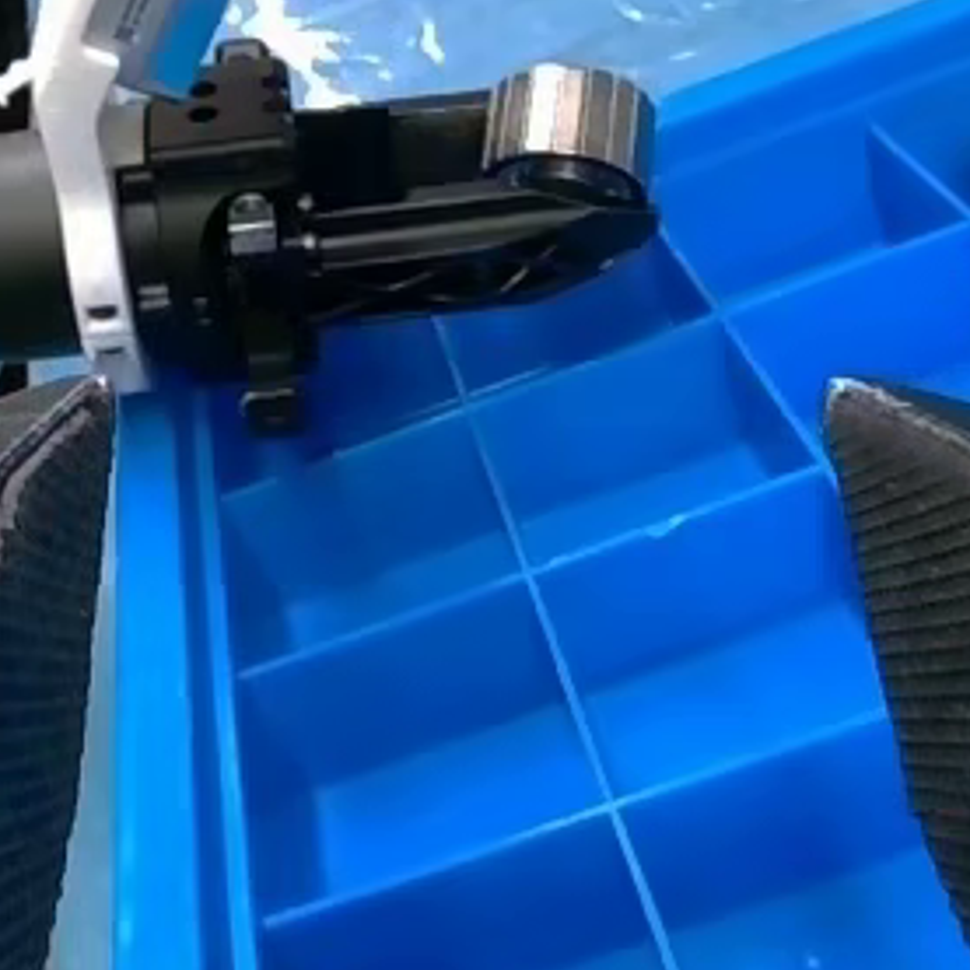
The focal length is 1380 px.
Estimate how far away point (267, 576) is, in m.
0.279
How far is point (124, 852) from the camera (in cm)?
19.0
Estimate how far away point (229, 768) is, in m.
0.207
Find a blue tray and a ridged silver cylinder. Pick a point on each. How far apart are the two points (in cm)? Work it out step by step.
Blue tray: pixel (383, 943), depth ≈ 19.9 cm
Ridged silver cylinder: pixel (569, 120), depth ≈ 26.2 cm
Offset in the image plane ≈ 13.3 cm
Depth offset = 26.2 - 19.9 = 6.3 cm
Total distance = sqrt(offset in the image plane^2 + depth offset^2) = sqrt(13.3^2 + 6.3^2) = 14.7 cm
